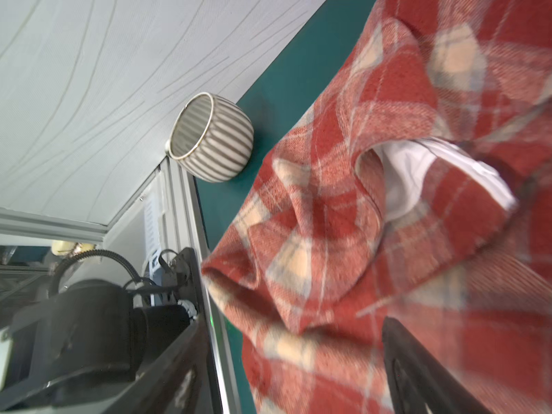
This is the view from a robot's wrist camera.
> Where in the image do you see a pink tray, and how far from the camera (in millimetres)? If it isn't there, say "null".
null
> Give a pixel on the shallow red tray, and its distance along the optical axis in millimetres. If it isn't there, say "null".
null
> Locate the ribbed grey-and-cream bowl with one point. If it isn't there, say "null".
<214, 143>
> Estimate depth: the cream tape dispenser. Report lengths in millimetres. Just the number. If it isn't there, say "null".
null
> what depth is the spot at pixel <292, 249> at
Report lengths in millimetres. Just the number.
189
